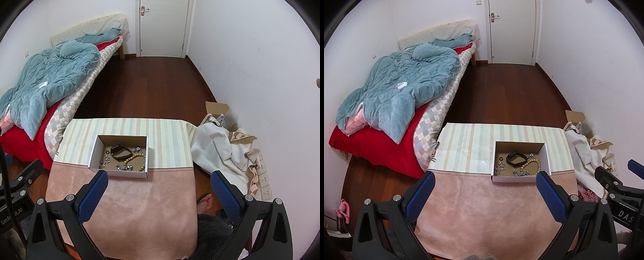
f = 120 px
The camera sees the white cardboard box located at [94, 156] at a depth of 361 mm.
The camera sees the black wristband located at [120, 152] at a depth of 432 mm.
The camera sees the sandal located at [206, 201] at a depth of 681 mm.
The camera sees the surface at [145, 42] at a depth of 1738 mm.
